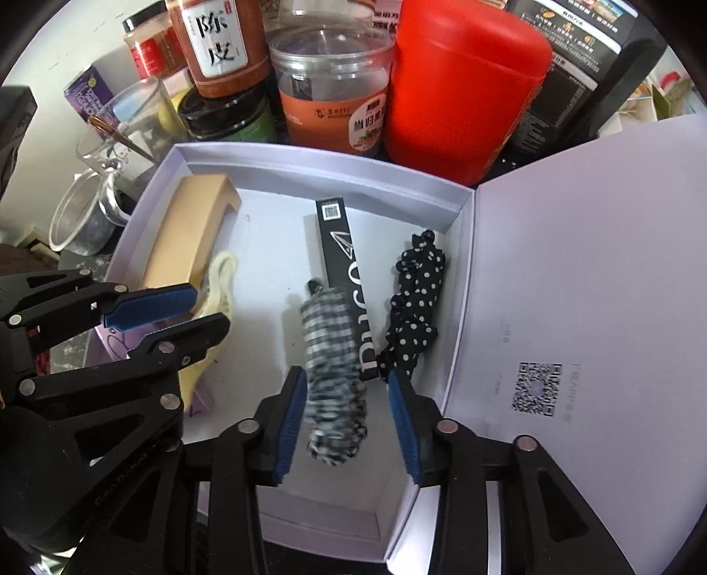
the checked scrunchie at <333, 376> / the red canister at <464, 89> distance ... 18.2 cm.
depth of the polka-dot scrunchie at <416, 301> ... 15.8 cm.
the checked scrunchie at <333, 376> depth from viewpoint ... 14.2 cm.
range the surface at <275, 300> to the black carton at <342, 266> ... 5.5 cm.
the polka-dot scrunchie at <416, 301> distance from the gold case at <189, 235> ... 15.0 cm.
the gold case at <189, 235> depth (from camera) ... 15.3 cm.
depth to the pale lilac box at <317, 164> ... 16.0 cm.
